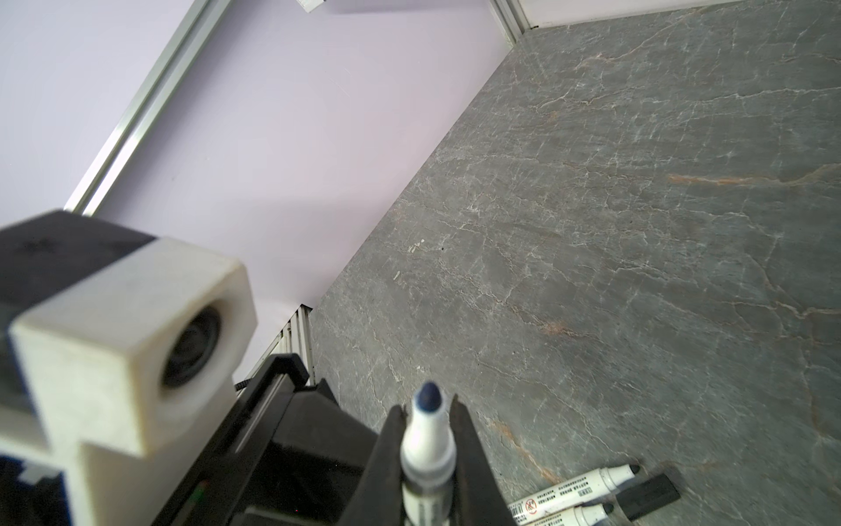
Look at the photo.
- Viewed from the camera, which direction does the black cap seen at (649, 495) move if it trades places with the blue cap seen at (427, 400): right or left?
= left
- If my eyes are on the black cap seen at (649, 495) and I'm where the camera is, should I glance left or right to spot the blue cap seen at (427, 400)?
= left
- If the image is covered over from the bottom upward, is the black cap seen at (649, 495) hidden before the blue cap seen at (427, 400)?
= yes
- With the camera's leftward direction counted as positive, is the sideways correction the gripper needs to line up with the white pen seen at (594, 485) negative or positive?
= negative
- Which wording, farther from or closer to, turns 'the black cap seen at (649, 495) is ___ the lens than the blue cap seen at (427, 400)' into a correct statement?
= farther from
